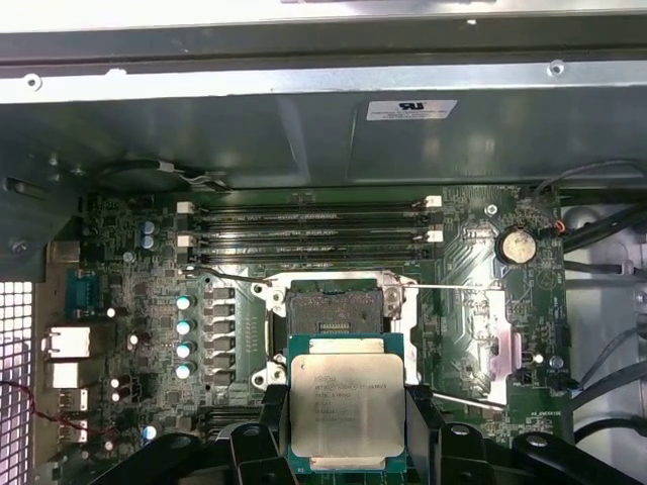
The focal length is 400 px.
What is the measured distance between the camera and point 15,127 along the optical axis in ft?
0.489

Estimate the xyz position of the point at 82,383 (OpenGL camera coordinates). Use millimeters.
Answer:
(-135, -77, -225)

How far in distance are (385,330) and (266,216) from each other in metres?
0.101

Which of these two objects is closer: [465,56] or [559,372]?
[465,56]

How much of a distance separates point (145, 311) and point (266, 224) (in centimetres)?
9.4

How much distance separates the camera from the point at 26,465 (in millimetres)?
208

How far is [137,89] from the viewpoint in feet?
0.346

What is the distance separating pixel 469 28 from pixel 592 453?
27.2 cm

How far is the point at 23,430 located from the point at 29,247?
9.7 cm

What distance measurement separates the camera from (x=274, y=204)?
25.3 cm

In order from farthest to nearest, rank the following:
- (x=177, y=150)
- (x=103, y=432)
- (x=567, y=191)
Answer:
(x=567, y=191) > (x=103, y=432) > (x=177, y=150)

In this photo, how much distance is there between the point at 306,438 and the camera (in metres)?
0.151

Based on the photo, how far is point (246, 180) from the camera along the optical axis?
9.53 inches

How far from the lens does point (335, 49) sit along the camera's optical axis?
104 millimetres

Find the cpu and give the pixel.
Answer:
(348, 400)

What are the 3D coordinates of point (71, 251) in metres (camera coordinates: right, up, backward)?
(-0.144, -0.002, -0.229)

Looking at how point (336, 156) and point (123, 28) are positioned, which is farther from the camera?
point (336, 156)

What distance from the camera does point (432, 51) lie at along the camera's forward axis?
0.105 metres
